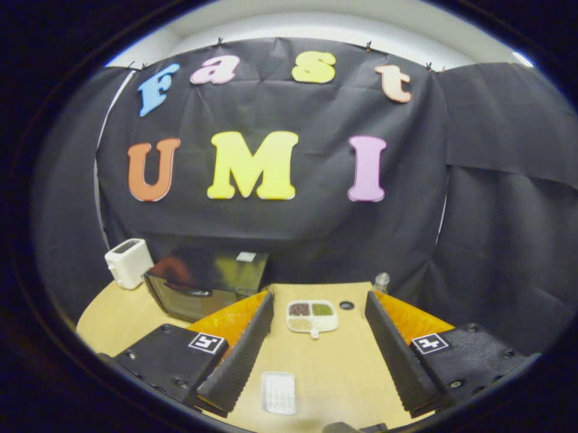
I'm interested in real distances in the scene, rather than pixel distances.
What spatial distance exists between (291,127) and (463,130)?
30.96 inches

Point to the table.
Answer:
(112, 316)

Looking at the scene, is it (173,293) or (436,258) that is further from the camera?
(436,258)

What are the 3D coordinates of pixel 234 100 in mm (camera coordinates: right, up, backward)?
(-262, 565, -665)

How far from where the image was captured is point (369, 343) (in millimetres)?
398

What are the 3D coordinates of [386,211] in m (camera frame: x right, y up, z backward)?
(0.418, 0.027, -0.760)

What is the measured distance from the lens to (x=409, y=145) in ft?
2.26

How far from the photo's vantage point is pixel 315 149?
72.3cm

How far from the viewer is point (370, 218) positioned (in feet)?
2.52

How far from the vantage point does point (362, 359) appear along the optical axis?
1.113 feet

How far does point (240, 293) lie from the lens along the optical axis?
1.320 ft

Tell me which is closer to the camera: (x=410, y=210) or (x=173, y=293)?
(x=173, y=293)

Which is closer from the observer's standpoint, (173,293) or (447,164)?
(173,293)

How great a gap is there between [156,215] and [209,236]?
1.006 feet

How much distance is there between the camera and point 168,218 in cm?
75.6

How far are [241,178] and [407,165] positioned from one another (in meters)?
0.72

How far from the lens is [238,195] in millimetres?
760

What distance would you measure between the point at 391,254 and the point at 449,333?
2.788 feet
